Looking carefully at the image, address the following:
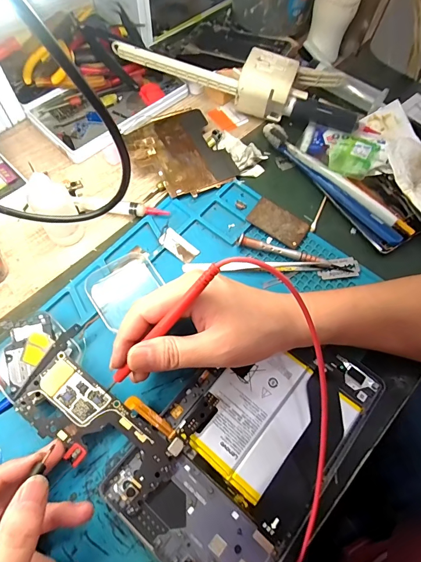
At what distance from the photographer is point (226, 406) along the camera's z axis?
0.28 meters

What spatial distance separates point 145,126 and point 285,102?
0.16 meters

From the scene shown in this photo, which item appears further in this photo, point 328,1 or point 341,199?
point 328,1

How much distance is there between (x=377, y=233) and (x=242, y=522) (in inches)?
11.42

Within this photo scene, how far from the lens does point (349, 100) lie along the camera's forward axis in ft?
1.47

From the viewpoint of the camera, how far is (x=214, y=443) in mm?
270

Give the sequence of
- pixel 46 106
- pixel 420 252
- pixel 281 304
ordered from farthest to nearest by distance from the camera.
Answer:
1. pixel 46 106
2. pixel 420 252
3. pixel 281 304

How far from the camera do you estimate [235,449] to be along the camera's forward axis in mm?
269

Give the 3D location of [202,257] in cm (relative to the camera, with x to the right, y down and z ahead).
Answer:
(-0.8, -2.4, 34.7)

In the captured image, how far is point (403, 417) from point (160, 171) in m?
0.47

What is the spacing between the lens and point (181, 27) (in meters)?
0.49

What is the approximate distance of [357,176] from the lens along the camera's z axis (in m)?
0.38

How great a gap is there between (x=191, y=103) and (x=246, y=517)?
449 mm

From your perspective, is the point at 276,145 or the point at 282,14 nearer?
the point at 276,145

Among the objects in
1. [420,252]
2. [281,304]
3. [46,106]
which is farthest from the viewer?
[46,106]

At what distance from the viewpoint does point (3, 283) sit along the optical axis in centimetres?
32.9

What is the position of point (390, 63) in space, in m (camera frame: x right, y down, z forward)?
(0.259, -0.313, 0.500)

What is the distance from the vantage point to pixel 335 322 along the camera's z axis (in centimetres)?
25.6

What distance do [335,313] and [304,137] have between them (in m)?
0.25

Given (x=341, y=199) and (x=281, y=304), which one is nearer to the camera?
(x=281, y=304)

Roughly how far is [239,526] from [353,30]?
0.60 meters

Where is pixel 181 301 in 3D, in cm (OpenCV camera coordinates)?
(-1.9, 1.3, 23.1)

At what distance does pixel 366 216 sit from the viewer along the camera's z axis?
14.37 inches
